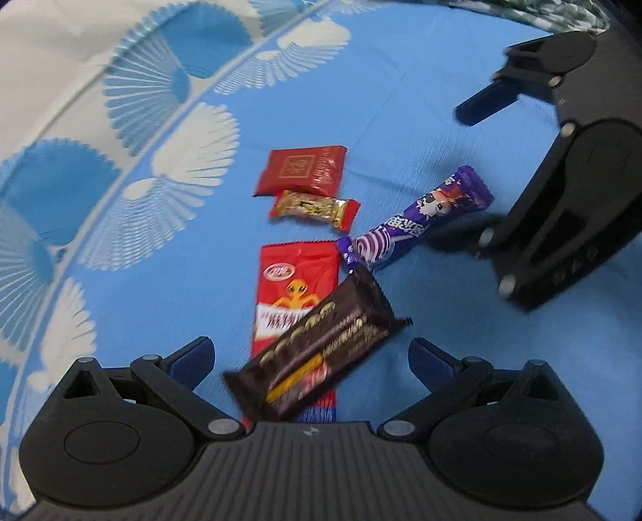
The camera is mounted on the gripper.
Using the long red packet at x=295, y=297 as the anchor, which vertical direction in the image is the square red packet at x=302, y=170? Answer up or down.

Up

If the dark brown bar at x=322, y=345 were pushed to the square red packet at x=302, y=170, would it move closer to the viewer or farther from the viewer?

Farther

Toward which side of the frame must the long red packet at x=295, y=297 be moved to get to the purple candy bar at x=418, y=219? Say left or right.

Right

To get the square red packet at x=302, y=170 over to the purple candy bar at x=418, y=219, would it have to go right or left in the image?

Right

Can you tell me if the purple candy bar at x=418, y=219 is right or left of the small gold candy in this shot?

Right

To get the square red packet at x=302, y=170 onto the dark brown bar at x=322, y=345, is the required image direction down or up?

Down

